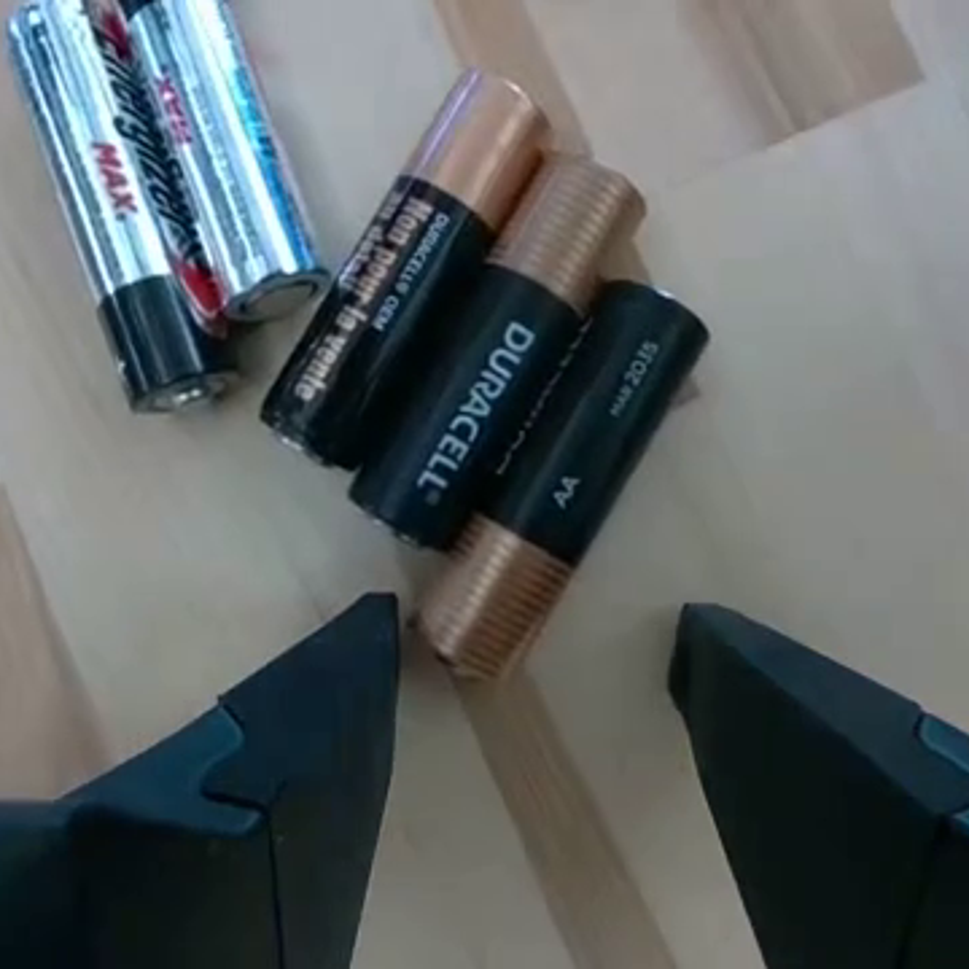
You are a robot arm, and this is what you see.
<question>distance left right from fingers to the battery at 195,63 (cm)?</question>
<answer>left: 4.2 cm</answer>
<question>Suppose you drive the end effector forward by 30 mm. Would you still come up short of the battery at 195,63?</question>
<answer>no</answer>
